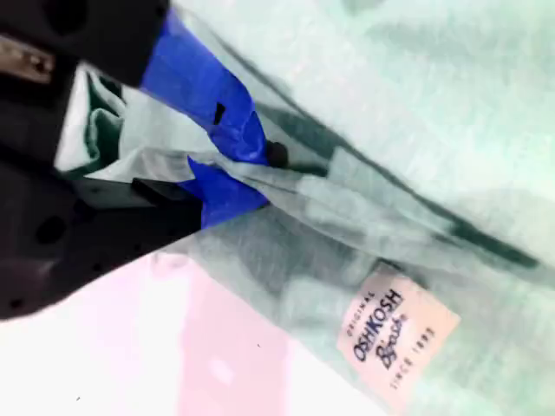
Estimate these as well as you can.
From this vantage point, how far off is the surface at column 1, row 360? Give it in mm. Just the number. 235
